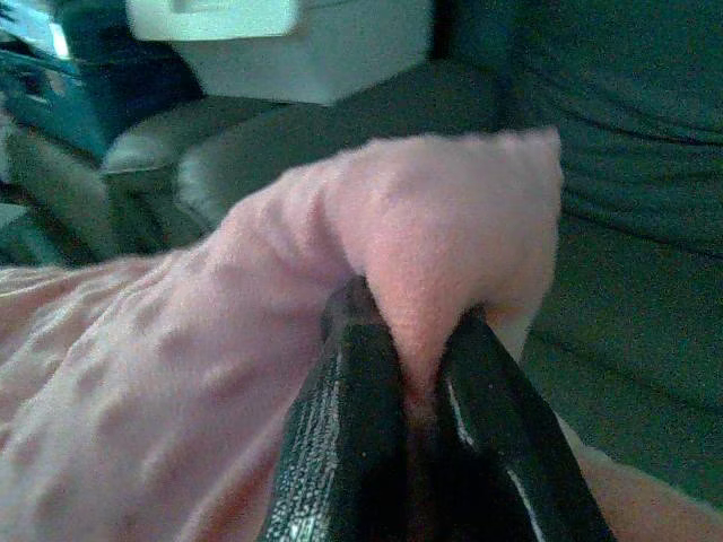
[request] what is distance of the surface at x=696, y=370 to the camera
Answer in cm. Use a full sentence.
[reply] From where the picture was taken, the surface at x=696, y=370 is about 48.0 cm away.
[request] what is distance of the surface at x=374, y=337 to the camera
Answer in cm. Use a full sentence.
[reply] From where the picture was taken, the surface at x=374, y=337 is about 6.8 cm away.
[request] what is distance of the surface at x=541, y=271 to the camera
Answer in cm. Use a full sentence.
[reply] From where the picture was taken, the surface at x=541, y=271 is about 10.4 cm away.
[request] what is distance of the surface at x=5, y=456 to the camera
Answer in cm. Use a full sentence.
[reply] From where the picture was taken, the surface at x=5, y=456 is about 10.6 cm away.
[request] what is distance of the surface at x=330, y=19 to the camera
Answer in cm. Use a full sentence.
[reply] From where the picture was taken, the surface at x=330, y=19 is about 61.6 cm away.
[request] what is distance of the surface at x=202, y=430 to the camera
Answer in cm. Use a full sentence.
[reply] From where the picture was taken, the surface at x=202, y=430 is about 9.4 cm away.
